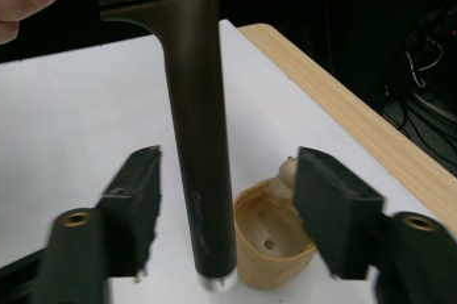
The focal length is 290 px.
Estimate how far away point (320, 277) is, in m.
0.263
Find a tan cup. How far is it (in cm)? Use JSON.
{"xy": [277, 248], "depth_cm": 24.7}
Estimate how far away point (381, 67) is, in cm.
122.8
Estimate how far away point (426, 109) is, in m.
1.526
